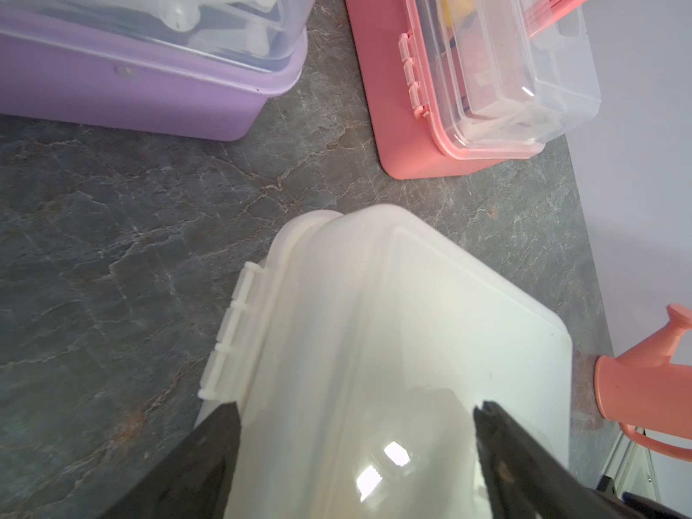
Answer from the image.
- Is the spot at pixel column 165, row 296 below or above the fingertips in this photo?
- In the photo, the spot at pixel column 165, row 296 is above the fingertips.
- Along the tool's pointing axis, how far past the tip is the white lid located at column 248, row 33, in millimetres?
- I'd say 81 millimetres.
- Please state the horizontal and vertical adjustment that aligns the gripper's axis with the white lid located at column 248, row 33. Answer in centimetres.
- It's 4.2 centimetres left and 11.0 centimetres up in the gripper's frame.
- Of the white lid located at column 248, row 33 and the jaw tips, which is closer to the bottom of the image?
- The jaw tips are nearer the bottom of the image than the white lid located at column 248, row 33.
